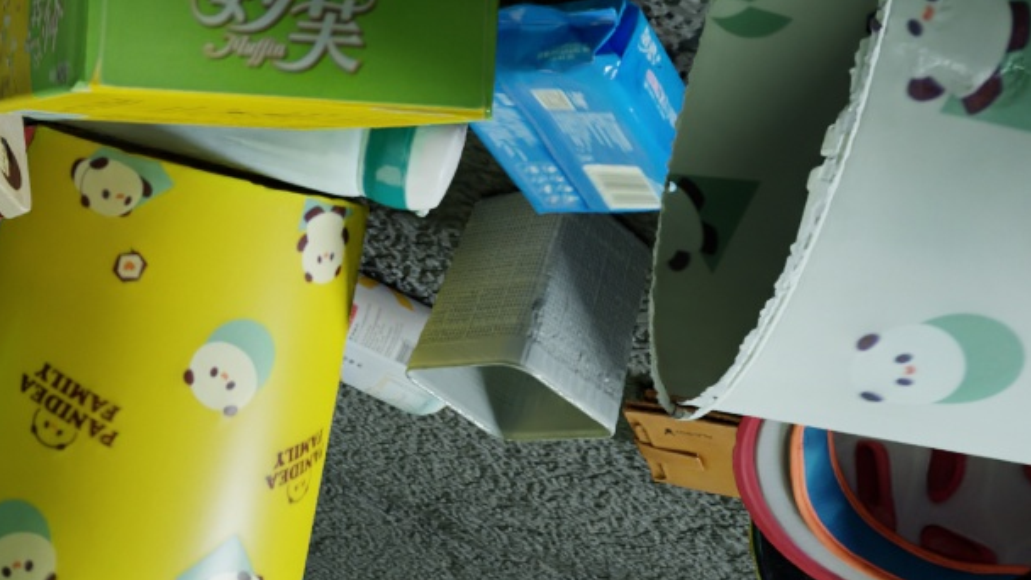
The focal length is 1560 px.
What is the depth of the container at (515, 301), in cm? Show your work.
Edge pixels: (562, 214), (505, 440)
Real size ≈ 12.7 cm
Size in the image = sqrt((562 - 505)^2 + (440 - 214)^2) = 233 px
Depth = focal length * real size / size in the image = 1560 * 12.7 / 233 = 85.0 cm
